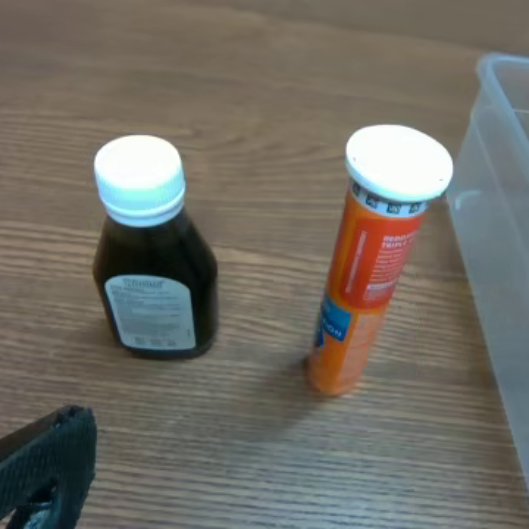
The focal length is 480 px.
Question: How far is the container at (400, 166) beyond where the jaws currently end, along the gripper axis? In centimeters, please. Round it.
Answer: 7 centimeters

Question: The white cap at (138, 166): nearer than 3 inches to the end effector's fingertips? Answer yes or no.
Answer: no

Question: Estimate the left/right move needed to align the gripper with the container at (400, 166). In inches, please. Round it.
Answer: 1 inch to the right

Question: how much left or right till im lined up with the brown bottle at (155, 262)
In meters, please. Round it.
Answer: 0.06 meters to the left

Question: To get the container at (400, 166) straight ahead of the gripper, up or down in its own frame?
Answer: up

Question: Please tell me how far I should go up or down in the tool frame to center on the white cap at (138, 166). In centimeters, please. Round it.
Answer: 3 centimeters up

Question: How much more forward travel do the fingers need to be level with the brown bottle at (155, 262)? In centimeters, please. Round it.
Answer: 10 centimeters

